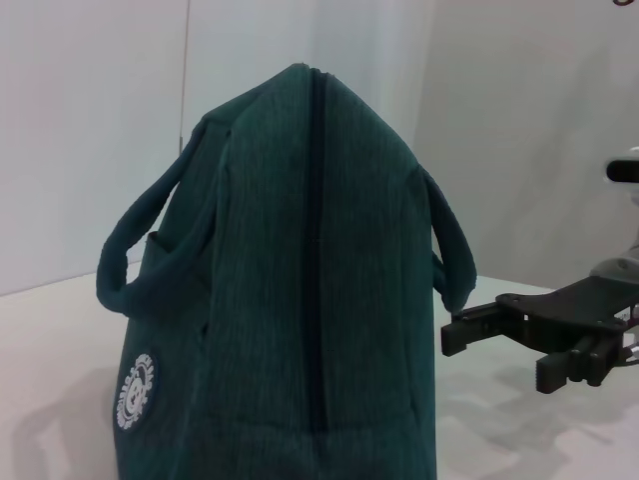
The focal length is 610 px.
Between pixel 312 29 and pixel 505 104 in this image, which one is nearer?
pixel 312 29

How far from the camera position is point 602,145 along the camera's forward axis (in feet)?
4.654

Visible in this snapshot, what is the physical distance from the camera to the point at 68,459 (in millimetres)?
322

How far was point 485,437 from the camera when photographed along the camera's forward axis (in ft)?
1.330

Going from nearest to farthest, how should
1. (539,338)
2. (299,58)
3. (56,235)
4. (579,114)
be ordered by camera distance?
(539,338) < (56,235) < (299,58) < (579,114)

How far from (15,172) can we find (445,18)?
1.173m

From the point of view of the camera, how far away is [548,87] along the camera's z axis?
4.657 feet

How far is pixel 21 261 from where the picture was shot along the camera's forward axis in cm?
54.8

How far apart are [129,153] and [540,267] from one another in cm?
114.9

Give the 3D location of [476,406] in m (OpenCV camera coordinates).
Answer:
(0.120, 0.120, 0.448)

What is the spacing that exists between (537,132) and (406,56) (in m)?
0.367

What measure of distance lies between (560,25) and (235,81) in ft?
3.068

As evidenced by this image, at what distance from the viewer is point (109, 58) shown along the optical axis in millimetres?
591

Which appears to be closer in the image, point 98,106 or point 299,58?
point 98,106

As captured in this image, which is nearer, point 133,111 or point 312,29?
point 133,111

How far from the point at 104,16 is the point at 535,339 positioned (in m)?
0.471

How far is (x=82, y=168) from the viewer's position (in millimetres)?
590

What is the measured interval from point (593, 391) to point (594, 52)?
1.115m

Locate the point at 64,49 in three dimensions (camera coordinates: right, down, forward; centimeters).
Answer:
(-22.0, -17.1, 54.3)

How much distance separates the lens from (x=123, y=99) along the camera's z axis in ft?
2.032

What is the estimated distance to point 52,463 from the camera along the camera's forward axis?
1.043 feet

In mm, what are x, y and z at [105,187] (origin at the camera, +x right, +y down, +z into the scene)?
(-211, -56, 622)

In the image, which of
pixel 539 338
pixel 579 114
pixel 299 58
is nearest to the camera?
pixel 539 338
